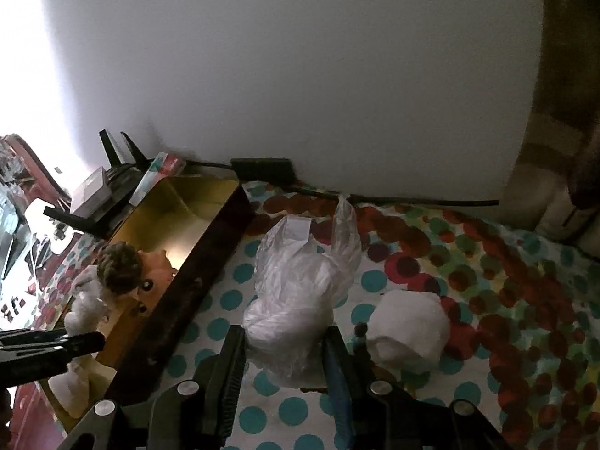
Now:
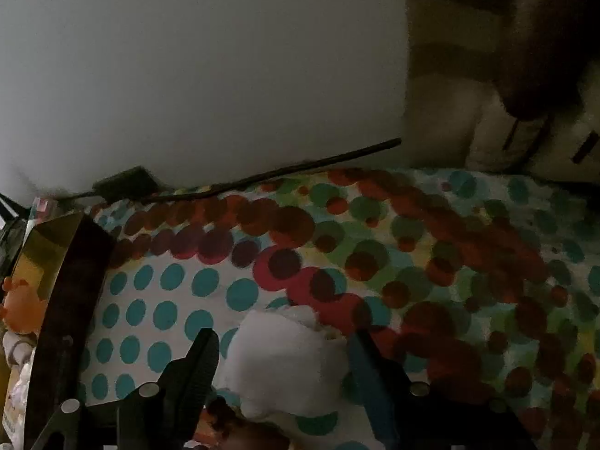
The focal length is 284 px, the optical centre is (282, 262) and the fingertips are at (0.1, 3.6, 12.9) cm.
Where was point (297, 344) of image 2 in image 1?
[431, 312]
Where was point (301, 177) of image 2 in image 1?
[424, 209]
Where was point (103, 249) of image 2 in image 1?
[244, 218]
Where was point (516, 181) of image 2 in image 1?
[566, 250]
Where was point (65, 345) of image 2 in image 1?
[194, 286]
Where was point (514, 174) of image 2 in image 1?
[567, 245]
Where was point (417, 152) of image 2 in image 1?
[505, 213]
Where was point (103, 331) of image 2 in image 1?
[233, 284]
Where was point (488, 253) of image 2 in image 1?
[539, 294]
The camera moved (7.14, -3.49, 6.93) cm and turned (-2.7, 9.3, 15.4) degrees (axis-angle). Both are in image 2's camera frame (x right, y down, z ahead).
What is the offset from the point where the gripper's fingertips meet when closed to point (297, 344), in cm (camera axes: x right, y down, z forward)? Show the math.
In image 1: (431, 312)
Lens distortion: too large to triangulate
Depth by eye ≈ 12.2 cm
Right of the camera = (x − centre x) × depth / focal length = (297 − 282) × 12.2 / 284 = 0.6 cm
Down from the camera = (y − centre y) × depth / focal length = (344 − 262) × 12.2 / 284 = 3.5 cm
From the fingertips = (right, down, depth) − fingertips = (0.6, 3.5, 12.2) − (0.1, 3.6, 12.9) = (0.5, -0.1, -0.7) cm
Would closing now pinch that exact spot? yes
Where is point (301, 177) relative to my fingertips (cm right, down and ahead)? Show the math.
In image 1: (424, 209)
Lens distortion: too large to triangulate
Depth by eye ≈ 23.0 cm
Right of the camera ≈ 1.6 cm
Down from the camera ≈ -7.1 cm
From the fingertips = (right, down, depth) − fingertips = (1.6, -7.1, 23.0) − (0.1, 3.6, 12.9) = (1.5, -10.7, 10.1) cm
Would closing now pinch that exact spot? no
